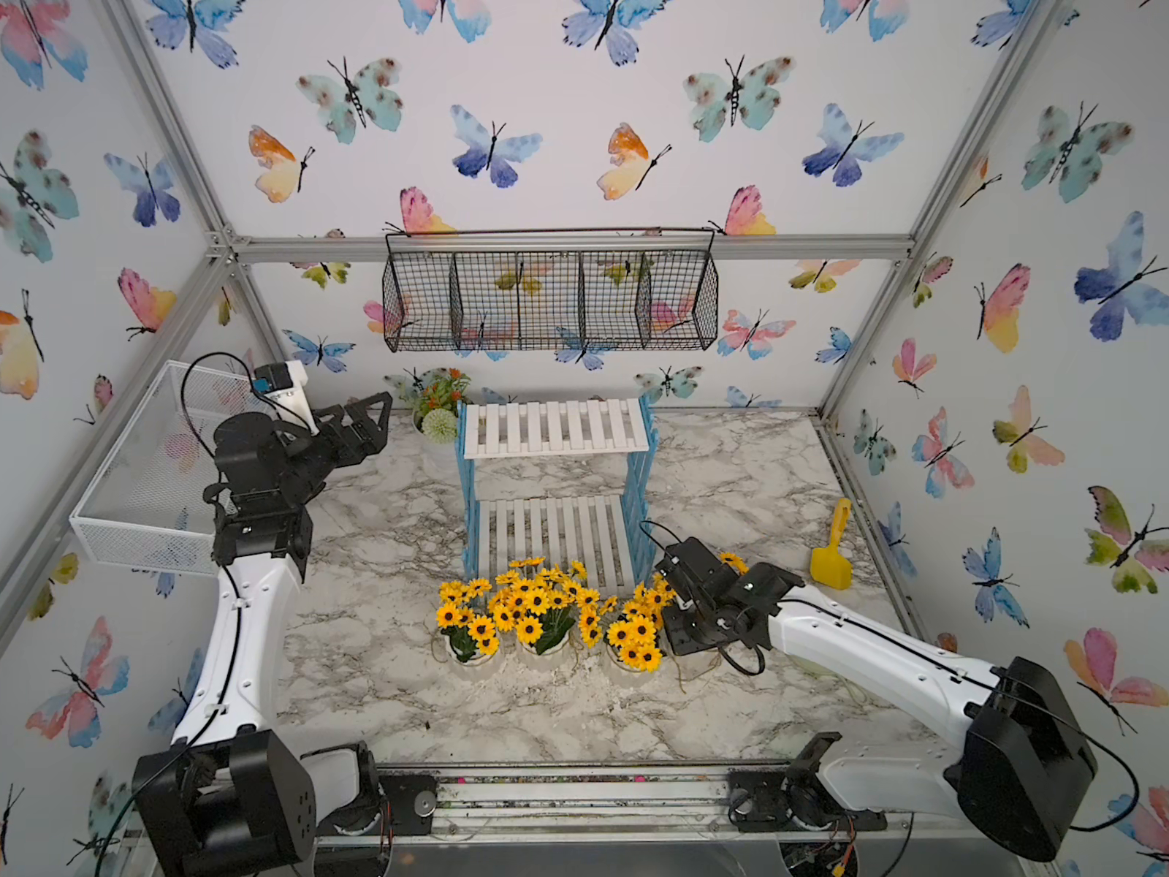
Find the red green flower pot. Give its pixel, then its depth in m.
(435, 419), 0.993 m
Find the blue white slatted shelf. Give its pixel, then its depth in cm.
(569, 484), 111.4 cm
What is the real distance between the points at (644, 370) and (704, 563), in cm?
63.1
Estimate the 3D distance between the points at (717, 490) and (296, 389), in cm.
79.9
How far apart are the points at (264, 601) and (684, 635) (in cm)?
52.3
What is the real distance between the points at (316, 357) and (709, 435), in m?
0.857
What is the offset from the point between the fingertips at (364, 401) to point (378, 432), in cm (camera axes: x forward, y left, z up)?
-5.5, -3.5, -4.5
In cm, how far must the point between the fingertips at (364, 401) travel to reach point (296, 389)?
11.1
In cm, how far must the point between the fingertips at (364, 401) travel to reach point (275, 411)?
13.4
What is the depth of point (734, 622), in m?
0.584
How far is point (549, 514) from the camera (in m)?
1.044
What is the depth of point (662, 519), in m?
1.055
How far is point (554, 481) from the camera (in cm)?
111.9
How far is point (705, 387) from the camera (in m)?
1.233
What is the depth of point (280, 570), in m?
0.520
